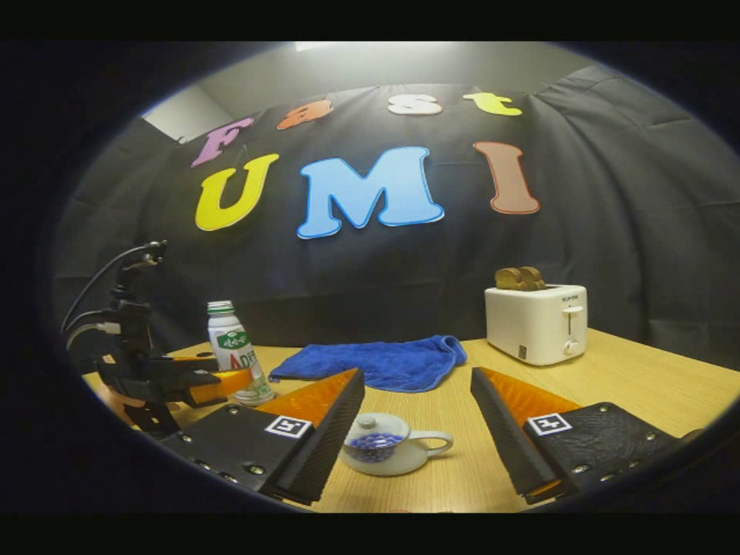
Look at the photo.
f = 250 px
> Depth of the blue towel at (378,364) minus depth of the white toaster at (537,324)? (in inches)
about 5.5in
> How far away from the viewer does the spot at (445,468) sit? (in inches)
about 5.8in
> What depth does the camera see the spot at (307,307) at? (in inches)
about 24.8in
> What's the camera depth reading for the spot at (571,235)? (in inches)
about 19.3in
> Estimate depth: the spot at (521,112). (in inches)
about 22.4in
